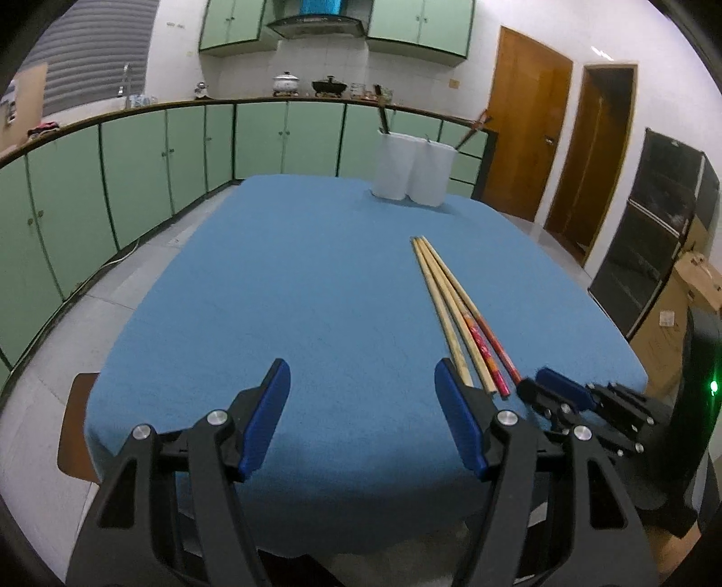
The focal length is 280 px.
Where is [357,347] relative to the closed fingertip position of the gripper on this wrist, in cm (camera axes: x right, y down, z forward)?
(-0.4, 0.3, 7.2)

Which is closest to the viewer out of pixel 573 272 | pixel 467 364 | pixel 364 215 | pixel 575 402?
pixel 575 402

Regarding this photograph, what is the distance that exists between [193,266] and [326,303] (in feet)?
0.507

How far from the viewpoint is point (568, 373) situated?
0.659 feet

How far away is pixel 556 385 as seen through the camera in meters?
0.162

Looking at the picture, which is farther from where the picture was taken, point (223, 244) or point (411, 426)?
point (223, 244)

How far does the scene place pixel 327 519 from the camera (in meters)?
0.105

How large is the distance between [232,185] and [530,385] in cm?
252.8

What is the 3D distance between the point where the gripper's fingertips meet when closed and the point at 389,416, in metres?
0.052

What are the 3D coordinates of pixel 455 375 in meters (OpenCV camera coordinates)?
(0.037, 0.032, 0.103)

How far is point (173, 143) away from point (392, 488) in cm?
188.0

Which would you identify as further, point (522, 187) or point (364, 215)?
point (522, 187)

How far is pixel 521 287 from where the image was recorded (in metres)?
0.312

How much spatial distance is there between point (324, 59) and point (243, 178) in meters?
1.383

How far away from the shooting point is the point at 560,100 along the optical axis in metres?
1.789

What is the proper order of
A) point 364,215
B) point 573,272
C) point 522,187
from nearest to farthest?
point 364,215
point 573,272
point 522,187

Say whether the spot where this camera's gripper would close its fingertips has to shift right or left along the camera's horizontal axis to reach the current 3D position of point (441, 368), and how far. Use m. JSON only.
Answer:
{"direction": "right", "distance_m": 0.035}

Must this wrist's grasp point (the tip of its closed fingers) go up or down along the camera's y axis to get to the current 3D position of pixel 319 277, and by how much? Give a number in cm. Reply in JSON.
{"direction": "up", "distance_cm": 5.2}

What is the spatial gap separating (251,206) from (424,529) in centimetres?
44.8

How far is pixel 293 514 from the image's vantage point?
104 mm

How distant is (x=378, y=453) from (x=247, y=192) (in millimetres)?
469

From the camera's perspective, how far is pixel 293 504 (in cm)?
10.9

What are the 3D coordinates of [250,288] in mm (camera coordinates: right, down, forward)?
(-103, -7, 240)

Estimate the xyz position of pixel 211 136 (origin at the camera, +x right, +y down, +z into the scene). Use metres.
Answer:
(-1.116, -1.175, 1.578)

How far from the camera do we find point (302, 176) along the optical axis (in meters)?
0.559

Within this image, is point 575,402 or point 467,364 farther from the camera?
point 467,364

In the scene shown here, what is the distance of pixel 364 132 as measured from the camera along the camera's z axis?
73.42 inches
